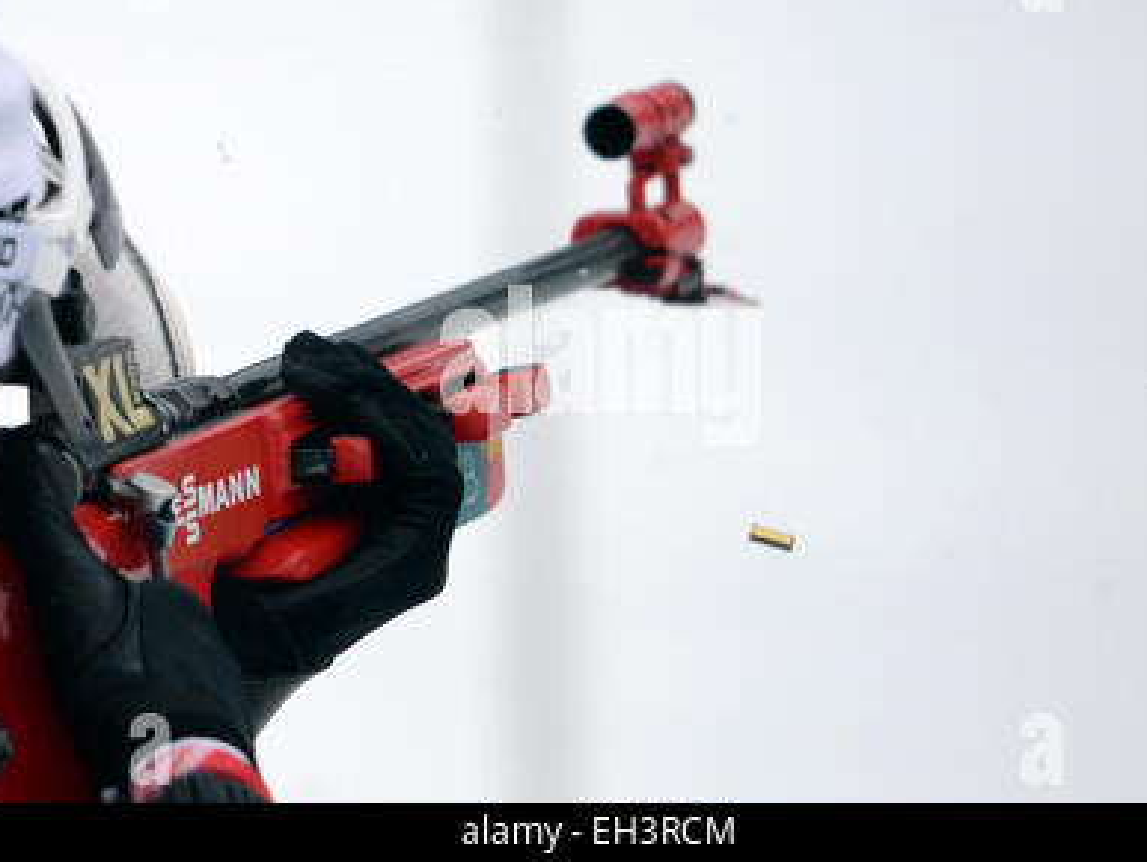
Looking at this photo, is the rifle barrel @ x=468, y=295 or the black glove @ x=384, y=542 farther from where the picture was taken?
rifle barrel
Who's farther from the camera here, the spot at x=729, y=631 or the spot at x=390, y=584?
spot at x=729, y=631
I'm wondering how far the black glove @ x=384, y=542 is from the rifle barrel @ x=468, y=295. (Unit: m) Digits only.
0.26
What's the straight distance from the spot at x=990, y=533 over to the spot at x=390, y=584 in m? Digits only.
0.57
